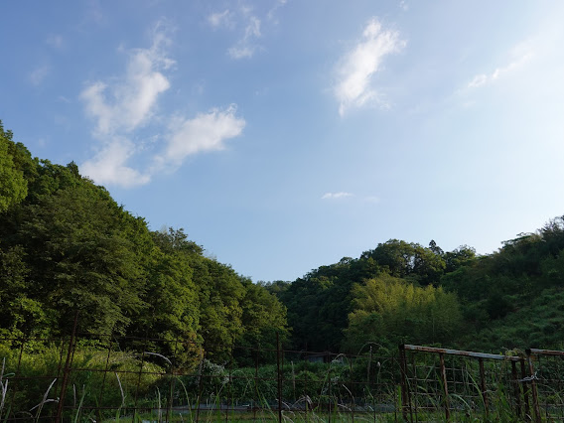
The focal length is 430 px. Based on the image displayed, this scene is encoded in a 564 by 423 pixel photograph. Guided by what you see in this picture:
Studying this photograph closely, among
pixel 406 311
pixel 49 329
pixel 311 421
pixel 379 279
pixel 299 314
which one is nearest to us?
pixel 311 421

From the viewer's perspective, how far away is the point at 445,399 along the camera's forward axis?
228 cm

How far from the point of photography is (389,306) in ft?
85.4

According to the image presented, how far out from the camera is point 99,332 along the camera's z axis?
16.6 metres

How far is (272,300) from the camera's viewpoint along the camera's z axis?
117ft

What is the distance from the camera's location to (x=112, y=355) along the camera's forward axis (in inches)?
276

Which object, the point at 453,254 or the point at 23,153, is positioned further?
the point at 453,254

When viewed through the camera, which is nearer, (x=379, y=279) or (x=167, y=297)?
(x=167, y=297)

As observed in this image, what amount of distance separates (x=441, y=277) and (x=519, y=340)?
14.8 metres

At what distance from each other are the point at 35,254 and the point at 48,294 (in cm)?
169

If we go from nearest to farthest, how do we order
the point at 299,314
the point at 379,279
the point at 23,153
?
the point at 23,153, the point at 379,279, the point at 299,314

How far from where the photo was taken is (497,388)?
2346mm

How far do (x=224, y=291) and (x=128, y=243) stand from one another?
1416 centimetres

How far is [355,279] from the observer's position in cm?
3662

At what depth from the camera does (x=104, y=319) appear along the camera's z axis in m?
16.7

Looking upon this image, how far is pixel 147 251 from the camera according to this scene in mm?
24186

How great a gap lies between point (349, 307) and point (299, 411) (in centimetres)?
3030

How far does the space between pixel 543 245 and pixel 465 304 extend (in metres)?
7.92

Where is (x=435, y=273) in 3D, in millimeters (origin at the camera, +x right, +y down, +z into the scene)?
(13798, 5584, 38230)

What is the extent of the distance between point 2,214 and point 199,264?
14249 millimetres

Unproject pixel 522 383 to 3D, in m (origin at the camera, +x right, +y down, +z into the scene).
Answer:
(1.57, 1.12, 2.77)

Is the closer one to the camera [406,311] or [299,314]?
[406,311]

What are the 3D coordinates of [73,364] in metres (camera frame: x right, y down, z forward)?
(-4.24, 3.13, 8.71)
